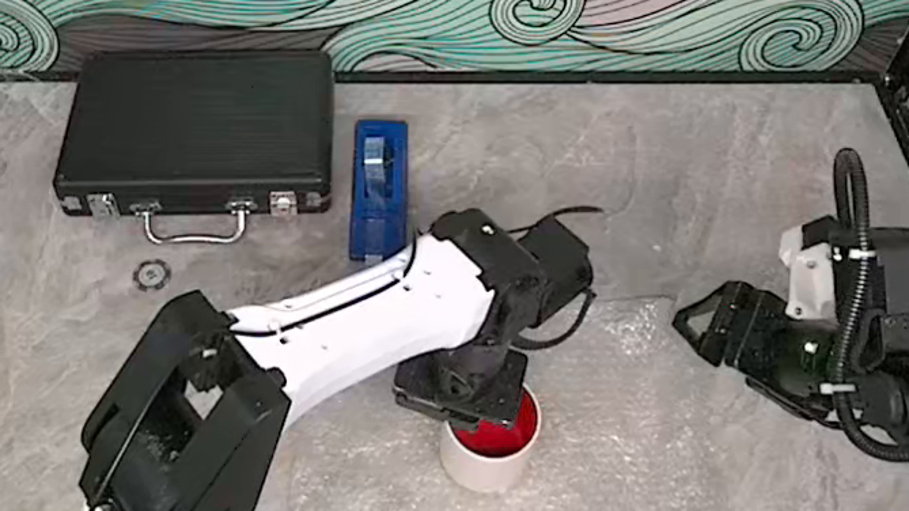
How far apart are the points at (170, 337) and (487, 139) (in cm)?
70.2
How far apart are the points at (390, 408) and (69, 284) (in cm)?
36.9
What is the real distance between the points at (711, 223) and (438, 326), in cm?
57.2
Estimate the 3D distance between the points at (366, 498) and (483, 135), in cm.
46.8
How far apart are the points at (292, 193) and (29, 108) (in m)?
0.379
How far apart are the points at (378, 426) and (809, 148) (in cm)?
61.8
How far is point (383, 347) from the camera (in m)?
0.594
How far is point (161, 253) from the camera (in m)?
1.072
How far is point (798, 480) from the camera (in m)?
0.908
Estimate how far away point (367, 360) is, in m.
0.588
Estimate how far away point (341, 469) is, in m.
0.912
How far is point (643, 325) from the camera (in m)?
0.991
